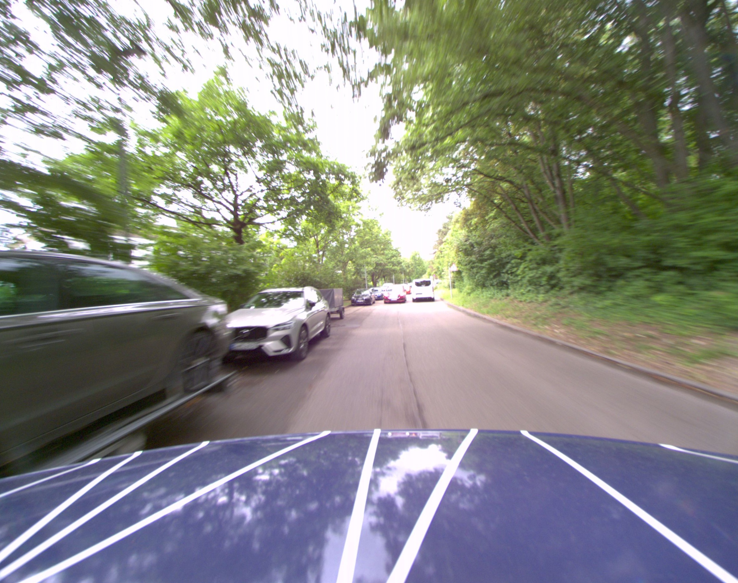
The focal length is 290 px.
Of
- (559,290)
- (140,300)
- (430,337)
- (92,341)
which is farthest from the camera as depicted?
(559,290)

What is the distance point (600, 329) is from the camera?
6.91 m

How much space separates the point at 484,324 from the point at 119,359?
1157cm

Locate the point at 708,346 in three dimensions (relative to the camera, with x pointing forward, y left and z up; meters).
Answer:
(4.58, -5.65, -0.91)

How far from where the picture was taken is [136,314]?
9.35ft

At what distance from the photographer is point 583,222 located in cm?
767

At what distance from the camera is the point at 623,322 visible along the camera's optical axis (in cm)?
656

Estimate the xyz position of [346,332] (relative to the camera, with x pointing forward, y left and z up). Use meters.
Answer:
(10.78, 0.82, -1.54)

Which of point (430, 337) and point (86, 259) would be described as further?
point (430, 337)

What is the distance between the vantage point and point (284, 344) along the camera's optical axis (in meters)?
5.71

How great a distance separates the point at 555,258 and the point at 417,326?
23.8ft

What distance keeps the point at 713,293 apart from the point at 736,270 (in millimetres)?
549

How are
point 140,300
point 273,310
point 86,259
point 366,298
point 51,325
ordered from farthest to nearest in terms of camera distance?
point 366,298 > point 273,310 > point 86,259 > point 140,300 > point 51,325

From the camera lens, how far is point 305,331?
6.73 m

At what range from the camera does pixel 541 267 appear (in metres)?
12.8

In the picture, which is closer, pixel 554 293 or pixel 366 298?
pixel 554 293

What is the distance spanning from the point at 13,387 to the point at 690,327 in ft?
28.6

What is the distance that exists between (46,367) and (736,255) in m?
9.49

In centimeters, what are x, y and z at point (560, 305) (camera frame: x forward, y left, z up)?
(1011, -695, -49)

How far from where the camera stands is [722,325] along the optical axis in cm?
480

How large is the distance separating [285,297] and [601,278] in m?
9.32

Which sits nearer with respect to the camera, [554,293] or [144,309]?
[144,309]

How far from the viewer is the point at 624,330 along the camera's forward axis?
20.7ft
